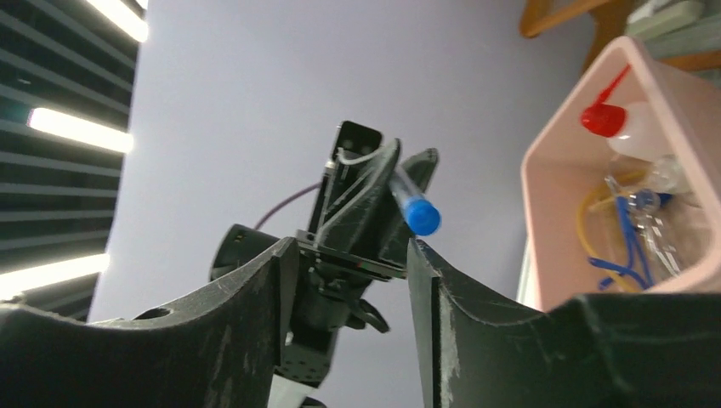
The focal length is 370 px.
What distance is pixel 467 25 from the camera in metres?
0.720

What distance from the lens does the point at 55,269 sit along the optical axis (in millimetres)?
2040

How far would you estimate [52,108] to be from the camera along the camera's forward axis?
2.051 metres

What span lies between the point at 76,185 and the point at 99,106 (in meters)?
0.517

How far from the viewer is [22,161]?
199.4 centimetres

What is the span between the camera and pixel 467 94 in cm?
73.0

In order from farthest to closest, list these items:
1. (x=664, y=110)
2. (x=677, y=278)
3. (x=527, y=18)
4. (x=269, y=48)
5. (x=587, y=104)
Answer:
(x=269, y=48)
(x=527, y=18)
(x=587, y=104)
(x=664, y=110)
(x=677, y=278)

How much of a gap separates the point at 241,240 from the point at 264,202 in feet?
1.471

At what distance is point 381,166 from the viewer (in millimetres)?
208

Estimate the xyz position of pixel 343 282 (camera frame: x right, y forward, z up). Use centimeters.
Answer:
(-1.7, 27.7, -6.0)

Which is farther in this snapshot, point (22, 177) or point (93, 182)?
point (93, 182)

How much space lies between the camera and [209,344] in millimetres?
65

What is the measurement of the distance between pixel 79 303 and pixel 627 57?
2977mm

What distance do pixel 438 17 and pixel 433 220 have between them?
68.7 centimetres

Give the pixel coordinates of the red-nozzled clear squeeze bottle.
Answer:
(633, 127)

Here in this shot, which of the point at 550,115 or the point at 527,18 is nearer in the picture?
the point at 527,18

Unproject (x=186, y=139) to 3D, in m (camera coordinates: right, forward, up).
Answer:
(-0.358, 0.728, 0.124)

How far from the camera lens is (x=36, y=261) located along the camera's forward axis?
7.156ft
